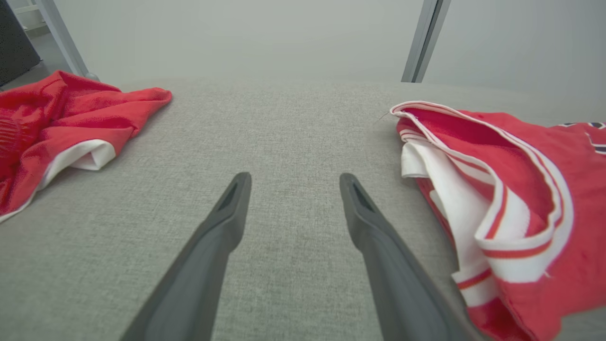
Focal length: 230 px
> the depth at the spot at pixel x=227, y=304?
About 4.9 in from the camera.
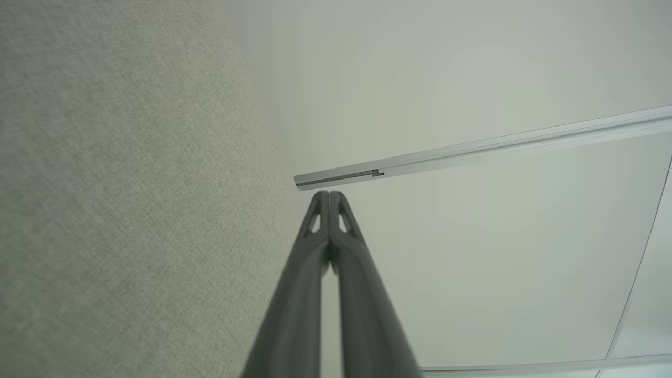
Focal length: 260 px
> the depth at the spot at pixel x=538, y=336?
About 39.4 in from the camera.
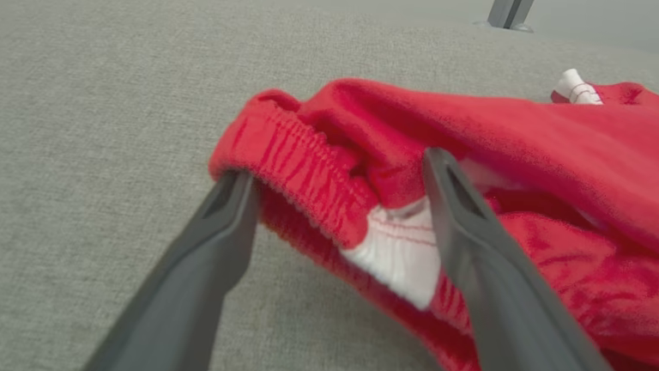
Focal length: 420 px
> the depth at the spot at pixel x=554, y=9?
About 23.7 in from the camera.
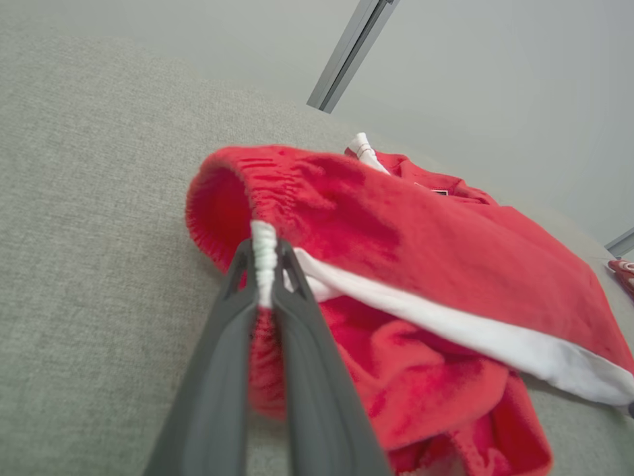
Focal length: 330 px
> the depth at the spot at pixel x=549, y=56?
About 26.6 in from the camera.
